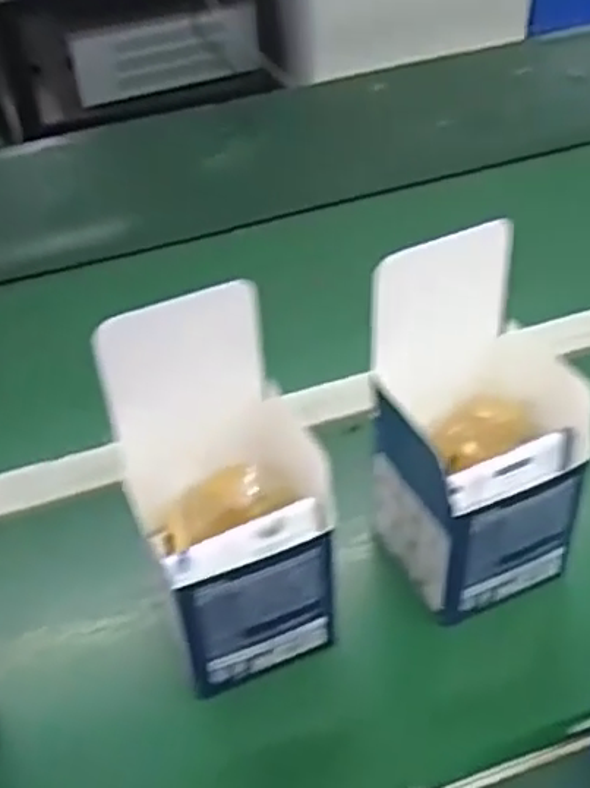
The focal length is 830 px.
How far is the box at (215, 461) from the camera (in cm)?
41.5
